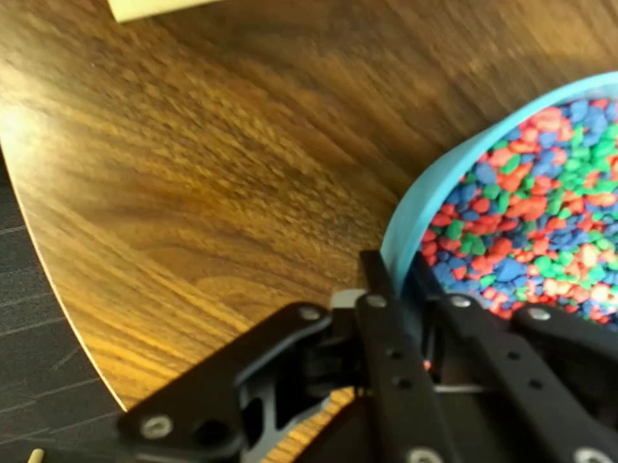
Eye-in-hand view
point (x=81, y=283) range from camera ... 189 mm
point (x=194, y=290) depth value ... 204 mm
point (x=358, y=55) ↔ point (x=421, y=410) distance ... 150 mm
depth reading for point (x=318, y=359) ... 119 mm
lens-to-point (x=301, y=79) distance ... 186 mm
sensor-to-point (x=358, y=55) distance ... 190 mm
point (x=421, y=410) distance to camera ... 79 mm
